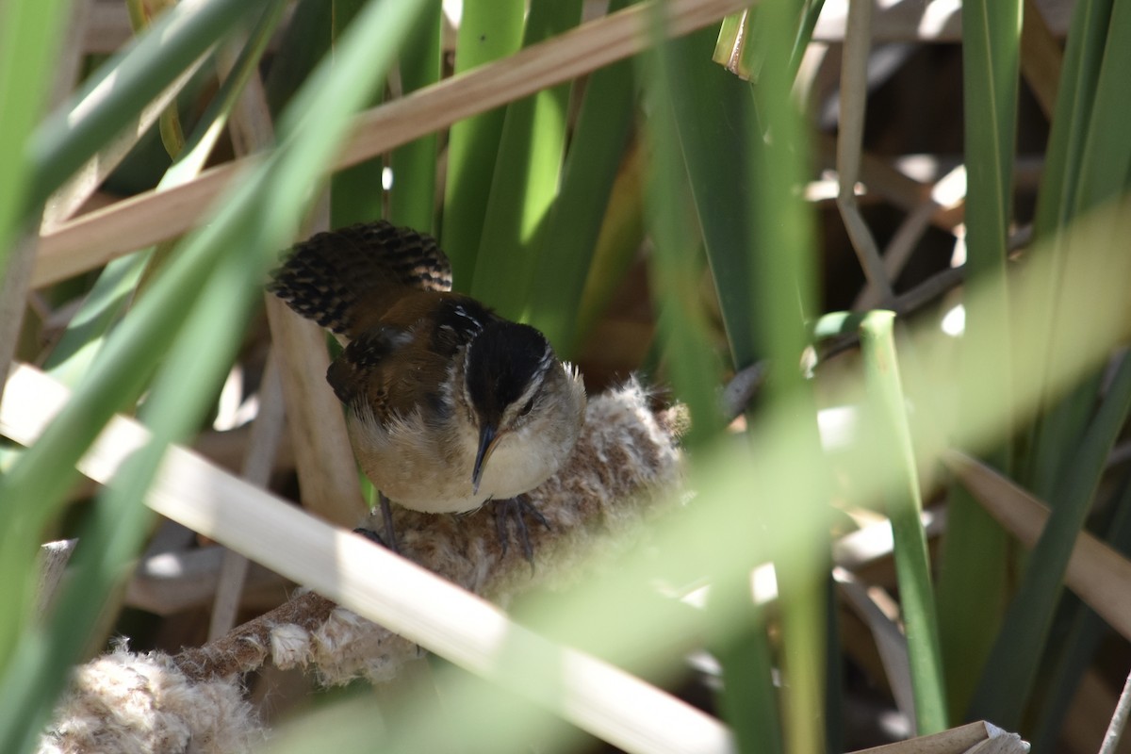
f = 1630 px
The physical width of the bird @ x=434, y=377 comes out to five centimetres.
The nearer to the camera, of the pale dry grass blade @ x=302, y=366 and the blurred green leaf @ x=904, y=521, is the blurred green leaf.
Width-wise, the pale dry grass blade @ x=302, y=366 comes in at one centimetre.
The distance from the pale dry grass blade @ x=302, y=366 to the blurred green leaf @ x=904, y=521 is sixteen centimetres.
